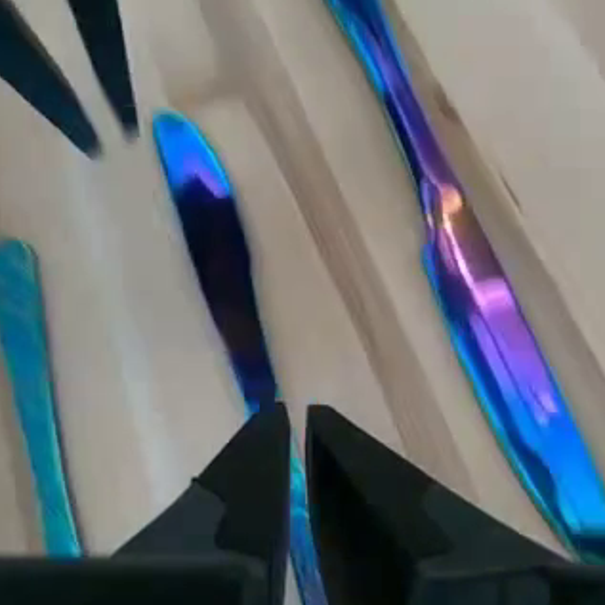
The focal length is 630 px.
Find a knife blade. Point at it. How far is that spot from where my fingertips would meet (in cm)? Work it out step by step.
Where the fingertips would meet: pixel (306, 435), depth ≈ 10.9 cm
Knife blade: pixel (539, 434), depth ≈ 16.7 cm
Forward = object depth - fingertip depth = 16.7 - 10.9 = 5.8 cm
Right of the fingertips ≈ 6.8 cm
Down from the fingertips ≈ 1.0 cm
Total distance = sqrt(forward^2 + right^2 + down^2) = sqrt(5.8^2 + 6.8^2 + 1.0^2) = 9.0 cm
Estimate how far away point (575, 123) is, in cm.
19.3
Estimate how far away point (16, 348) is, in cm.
21.2
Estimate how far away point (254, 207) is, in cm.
21.1
